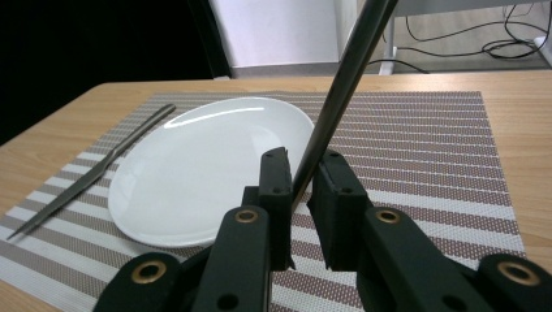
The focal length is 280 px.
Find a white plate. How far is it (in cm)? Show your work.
Position in the image: (185, 173)
Edge pixels: (126, 233), (283, 102)
Size in pixels = sqrt((283 - 126)^2 + (233 - 102)^2) = 204 px
Physical size: about 19.6 cm
Distance from the camera = focal length * physical size / size in pixels = 280 * 19.6 / 204 = 26.9 cm
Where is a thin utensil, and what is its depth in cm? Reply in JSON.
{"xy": [96, 172], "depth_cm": 31.1}
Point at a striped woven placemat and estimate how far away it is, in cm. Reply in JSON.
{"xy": [413, 139], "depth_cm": 25.1}
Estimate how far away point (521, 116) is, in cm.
24.4
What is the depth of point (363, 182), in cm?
22.5
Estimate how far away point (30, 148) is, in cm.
40.4
